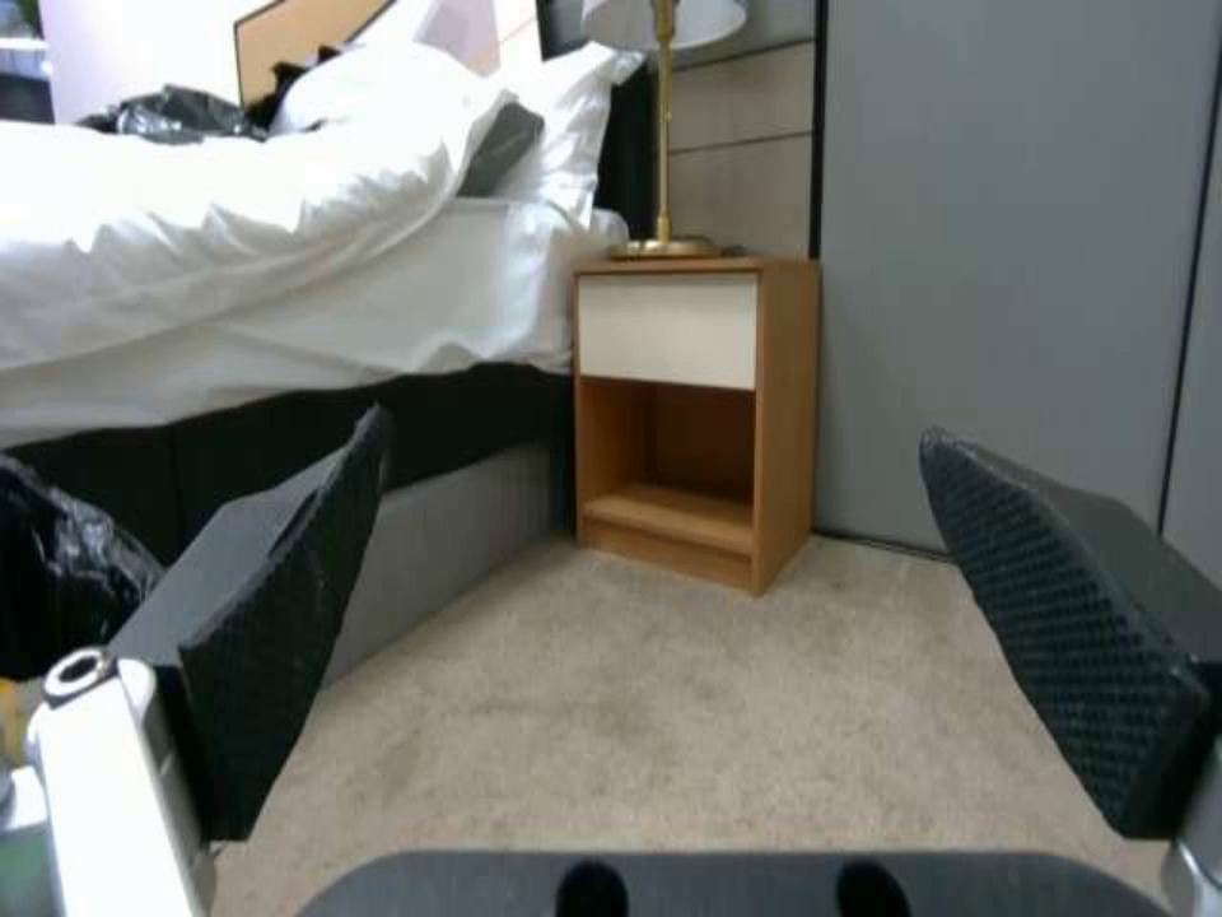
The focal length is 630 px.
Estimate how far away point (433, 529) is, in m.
0.97
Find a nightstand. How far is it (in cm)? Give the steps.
Position in the image: (694, 419)
Opposite edges: (575, 424), (816, 424)
Apparent span = 816 - 575 = 241 px
Physical span ≈ 45.6 cm
Depth = focal length × physical span / apparent span = 630 × 45.6 / 241 = 119.2 cm
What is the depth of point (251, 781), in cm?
8.3
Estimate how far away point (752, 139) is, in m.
1.20
